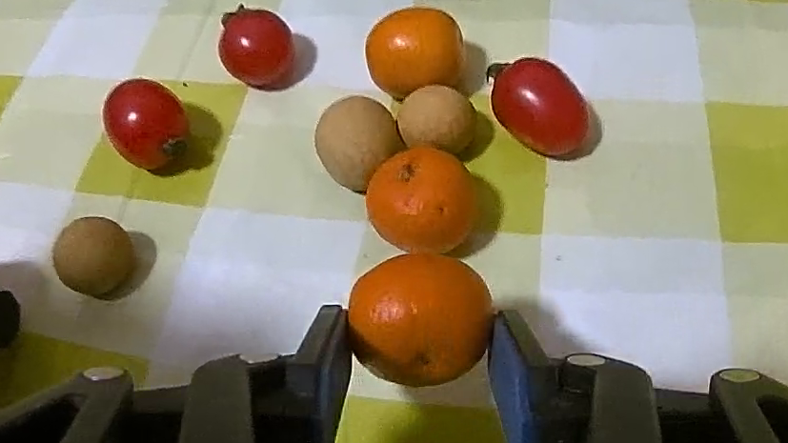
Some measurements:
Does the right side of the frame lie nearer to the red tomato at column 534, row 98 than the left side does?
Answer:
yes
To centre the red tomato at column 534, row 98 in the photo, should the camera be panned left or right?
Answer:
right
